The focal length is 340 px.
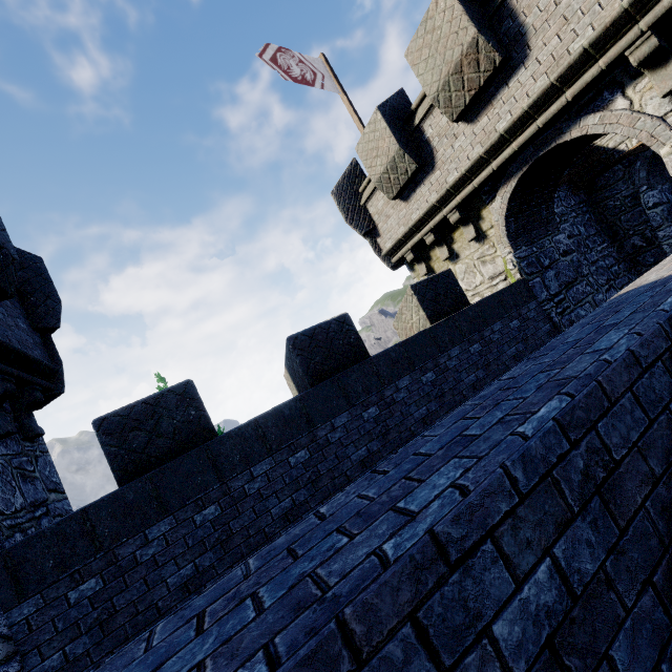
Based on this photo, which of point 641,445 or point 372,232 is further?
point 372,232

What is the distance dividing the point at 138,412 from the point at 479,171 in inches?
315

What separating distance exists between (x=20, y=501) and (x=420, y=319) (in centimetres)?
729

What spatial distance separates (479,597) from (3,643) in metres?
4.67

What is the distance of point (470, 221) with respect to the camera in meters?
8.29

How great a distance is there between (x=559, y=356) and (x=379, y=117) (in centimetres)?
787

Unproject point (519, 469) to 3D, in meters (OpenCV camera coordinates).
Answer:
(0.87, 0.63, 1.59)

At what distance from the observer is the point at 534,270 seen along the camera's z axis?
7816mm

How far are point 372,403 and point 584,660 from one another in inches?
158

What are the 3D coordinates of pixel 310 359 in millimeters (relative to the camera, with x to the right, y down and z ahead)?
(-452, 416, 5910)

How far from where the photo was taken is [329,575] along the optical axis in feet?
4.39

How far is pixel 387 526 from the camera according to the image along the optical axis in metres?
1.48

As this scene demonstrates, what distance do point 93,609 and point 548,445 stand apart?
15.5 feet

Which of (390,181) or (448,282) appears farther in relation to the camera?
(390,181)

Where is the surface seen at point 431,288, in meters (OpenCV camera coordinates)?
(2.09, -1.05, 7.39)

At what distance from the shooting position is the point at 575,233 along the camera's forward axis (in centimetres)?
1182

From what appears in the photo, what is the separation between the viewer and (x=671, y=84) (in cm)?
479

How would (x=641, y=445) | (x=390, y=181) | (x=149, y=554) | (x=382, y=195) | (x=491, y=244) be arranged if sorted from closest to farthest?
(x=641, y=445) < (x=149, y=554) < (x=491, y=244) < (x=390, y=181) < (x=382, y=195)

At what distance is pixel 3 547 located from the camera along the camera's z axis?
3.63m

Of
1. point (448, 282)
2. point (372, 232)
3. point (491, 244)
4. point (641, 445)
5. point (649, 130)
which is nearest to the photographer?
point (641, 445)

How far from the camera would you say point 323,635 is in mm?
1113

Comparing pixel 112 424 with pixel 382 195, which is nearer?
pixel 112 424

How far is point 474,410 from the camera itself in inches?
96.7
